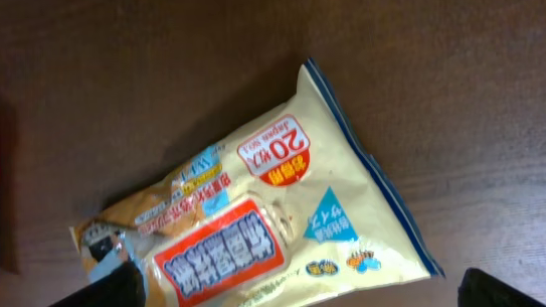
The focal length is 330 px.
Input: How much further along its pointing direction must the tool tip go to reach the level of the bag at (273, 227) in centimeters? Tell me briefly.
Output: 8.4 centimetres or so.
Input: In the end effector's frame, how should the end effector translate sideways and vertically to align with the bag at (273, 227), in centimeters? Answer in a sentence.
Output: It's 1.6 centimetres left and 4.0 centimetres down.
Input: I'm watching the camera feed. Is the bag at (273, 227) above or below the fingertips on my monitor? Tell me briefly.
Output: The bag at (273, 227) appears above the fingertips in the picture.
